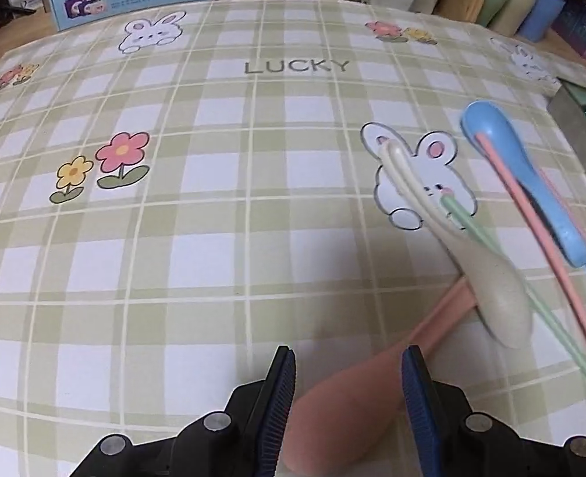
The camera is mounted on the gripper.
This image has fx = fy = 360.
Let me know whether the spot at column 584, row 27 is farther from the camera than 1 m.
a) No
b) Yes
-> a) No
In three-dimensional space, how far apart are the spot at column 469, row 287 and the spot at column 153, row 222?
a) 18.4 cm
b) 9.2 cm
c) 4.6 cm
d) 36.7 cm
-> a) 18.4 cm
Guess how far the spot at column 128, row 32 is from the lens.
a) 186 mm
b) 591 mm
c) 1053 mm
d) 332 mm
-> d) 332 mm
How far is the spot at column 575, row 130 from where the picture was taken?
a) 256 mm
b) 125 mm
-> a) 256 mm
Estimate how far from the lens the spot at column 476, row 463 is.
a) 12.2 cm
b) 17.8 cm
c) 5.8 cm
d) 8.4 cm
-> c) 5.8 cm
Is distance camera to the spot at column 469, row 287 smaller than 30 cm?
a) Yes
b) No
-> a) Yes
